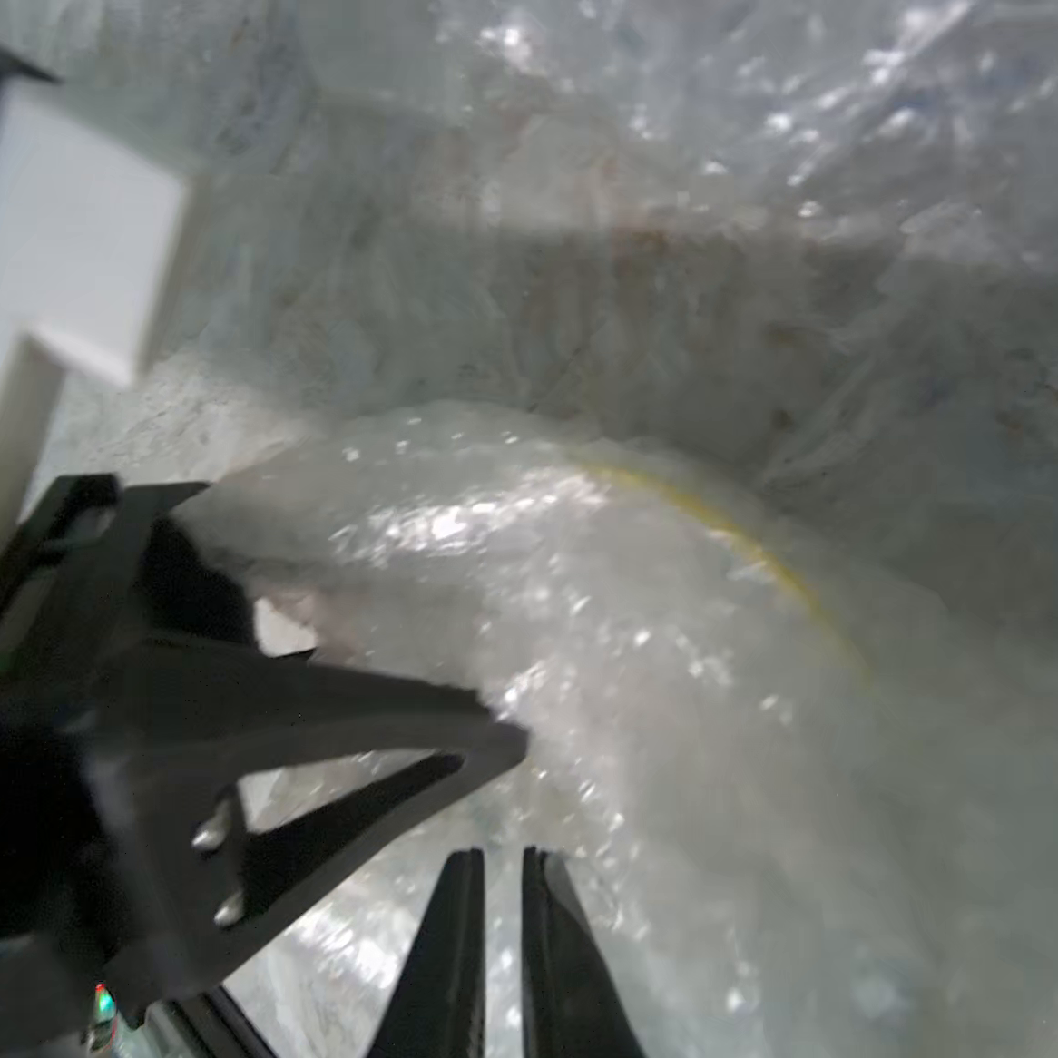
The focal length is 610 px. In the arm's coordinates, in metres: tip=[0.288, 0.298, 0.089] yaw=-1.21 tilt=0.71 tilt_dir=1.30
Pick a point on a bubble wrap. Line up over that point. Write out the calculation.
Bubble wrap: at (935, 916)
Where the gripper would land: (609, 776)
Offset right in the image ≈ 0.059 m
Offset up in the image ≈ -0.024 m
Image right, in the arm's axes = (cos(yaw), sin(yaw)) = (cos(-1.21), sin(-1.21)) = (0.353, -0.936)
Image up, in the arm's axes = (-sin(yaw), cos(yaw)) = (0.936, 0.353)
Move = offset right × image right + offset up × image up = 0.059 × (0.353, -0.936) + (-0.024) × (0.936, 0.353) = (-0.002, -0.064) m
New position = tip + move = (0.288, 0.298) + (-0.002, -0.064) = (0.286, 0.234) m
Length of the move = √((-0.002)² + (-0.064)²) = 0.064 m
Lined up already (within 0.02 m)? 0.064 ≥ 0.02, so no
